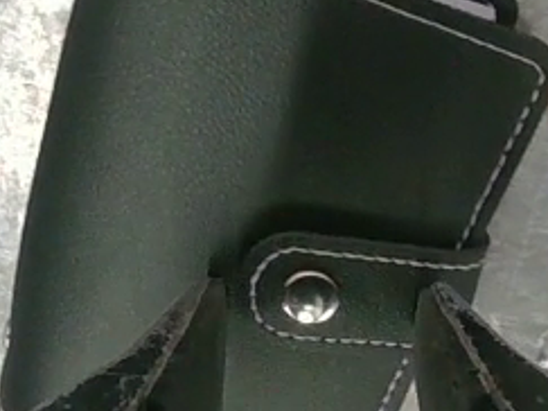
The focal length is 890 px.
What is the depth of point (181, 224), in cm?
15.3
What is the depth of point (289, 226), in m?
0.151
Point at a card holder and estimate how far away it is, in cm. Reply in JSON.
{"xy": [296, 109], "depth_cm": 14.5}
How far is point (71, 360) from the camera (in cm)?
16.6
